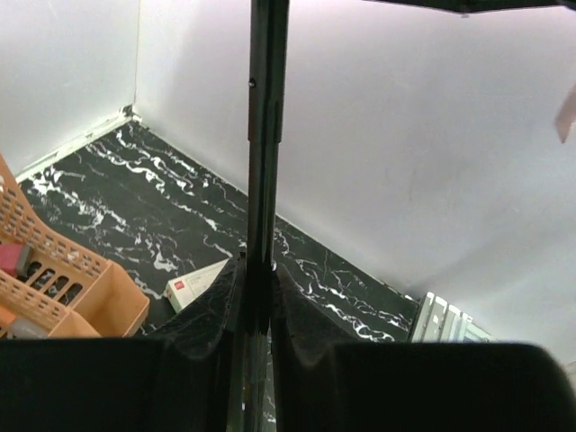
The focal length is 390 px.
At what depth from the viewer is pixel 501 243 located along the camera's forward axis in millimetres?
641

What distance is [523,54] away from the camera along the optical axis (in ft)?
1.591

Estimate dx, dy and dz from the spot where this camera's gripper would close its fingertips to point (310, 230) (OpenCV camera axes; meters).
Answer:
(0.054, 0.011, 0.634)

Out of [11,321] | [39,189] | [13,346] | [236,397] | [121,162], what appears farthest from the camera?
[121,162]

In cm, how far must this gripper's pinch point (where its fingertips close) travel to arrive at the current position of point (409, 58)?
49.1

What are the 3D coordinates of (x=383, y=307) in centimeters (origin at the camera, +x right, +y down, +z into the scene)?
(17.6, 16.9, 72.9)

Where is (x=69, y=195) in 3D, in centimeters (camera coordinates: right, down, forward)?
(-38.3, -3.5, 65.7)

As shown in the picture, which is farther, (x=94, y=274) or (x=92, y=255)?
(x=94, y=274)

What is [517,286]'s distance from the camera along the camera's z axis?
2.225ft

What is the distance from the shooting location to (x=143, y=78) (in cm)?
80.2

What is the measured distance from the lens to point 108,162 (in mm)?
731

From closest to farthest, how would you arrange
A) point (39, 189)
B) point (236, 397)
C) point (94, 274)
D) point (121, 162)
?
point (236, 397)
point (94, 274)
point (39, 189)
point (121, 162)

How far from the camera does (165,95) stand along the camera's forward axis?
0.798 m

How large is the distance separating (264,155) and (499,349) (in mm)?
79

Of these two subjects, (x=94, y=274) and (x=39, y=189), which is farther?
(x=39, y=189)

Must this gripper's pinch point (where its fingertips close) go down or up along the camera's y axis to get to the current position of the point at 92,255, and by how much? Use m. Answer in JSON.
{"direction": "down", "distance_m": 0.034}

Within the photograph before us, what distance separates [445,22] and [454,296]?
481 mm

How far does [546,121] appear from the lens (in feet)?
1.684

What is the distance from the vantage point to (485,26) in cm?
48.6

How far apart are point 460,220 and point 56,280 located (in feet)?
2.089

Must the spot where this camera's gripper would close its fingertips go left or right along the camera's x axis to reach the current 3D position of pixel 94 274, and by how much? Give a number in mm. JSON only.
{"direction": "left", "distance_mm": 271}

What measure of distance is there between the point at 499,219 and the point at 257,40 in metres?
0.625

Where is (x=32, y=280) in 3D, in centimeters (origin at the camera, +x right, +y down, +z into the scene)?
(-37.1, 9.4, 53.8)

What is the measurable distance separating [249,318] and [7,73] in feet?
2.125

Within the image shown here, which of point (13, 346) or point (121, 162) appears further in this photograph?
point (121, 162)

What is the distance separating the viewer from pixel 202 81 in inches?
28.97

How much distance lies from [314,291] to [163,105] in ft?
1.633
